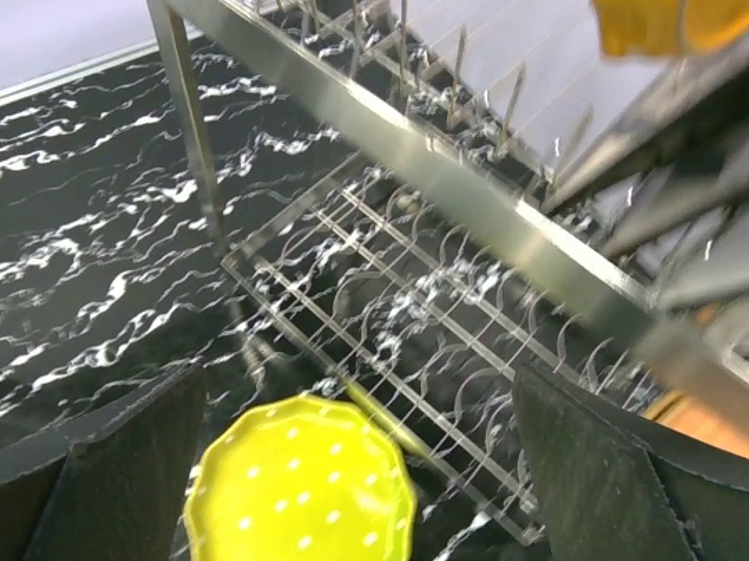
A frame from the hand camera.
- Find: distance between gripper tips and the yellow-green plate seen at (301, 504). Tell me briefly.
- roughly 14.7 in
